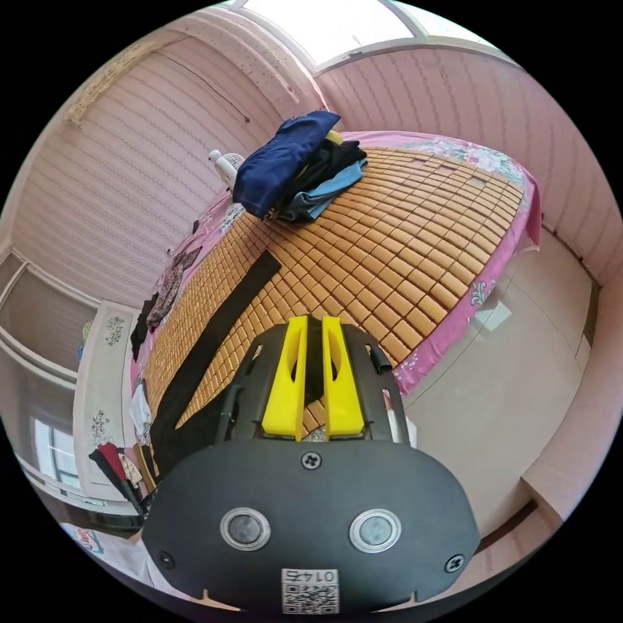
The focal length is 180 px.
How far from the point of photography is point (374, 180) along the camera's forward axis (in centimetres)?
31.9

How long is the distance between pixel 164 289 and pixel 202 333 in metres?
0.689

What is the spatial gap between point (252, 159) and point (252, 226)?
219mm

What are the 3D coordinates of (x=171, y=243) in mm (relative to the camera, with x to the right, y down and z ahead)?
(-1317, -674, 1289)

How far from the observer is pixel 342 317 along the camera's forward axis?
0.837ft

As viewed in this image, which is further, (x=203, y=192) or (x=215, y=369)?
(x=203, y=192)

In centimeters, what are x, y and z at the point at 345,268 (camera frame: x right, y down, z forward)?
(5.1, -7.5, 27.9)

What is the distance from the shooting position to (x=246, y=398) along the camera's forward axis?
0.066 m

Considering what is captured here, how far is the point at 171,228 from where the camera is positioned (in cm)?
121.9

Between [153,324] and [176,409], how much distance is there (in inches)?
26.74

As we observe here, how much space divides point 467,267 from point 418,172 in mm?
250

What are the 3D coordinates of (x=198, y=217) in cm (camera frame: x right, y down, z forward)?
(-99.2, -85.5, 124.8)

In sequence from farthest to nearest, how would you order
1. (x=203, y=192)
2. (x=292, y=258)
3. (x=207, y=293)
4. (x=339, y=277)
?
(x=203, y=192) → (x=207, y=293) → (x=292, y=258) → (x=339, y=277)

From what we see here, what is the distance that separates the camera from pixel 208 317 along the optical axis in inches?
18.69

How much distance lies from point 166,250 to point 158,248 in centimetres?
8.8

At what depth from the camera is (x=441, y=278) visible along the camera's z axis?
0.192m

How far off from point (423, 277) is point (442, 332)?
7.4 cm

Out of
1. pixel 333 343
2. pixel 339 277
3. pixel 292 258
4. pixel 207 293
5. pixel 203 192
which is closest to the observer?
pixel 333 343

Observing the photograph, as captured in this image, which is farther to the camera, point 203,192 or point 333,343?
point 203,192

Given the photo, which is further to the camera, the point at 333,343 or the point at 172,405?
the point at 172,405

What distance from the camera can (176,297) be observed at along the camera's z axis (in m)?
0.759

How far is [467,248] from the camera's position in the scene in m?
0.181

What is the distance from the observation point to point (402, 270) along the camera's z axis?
22.6 centimetres
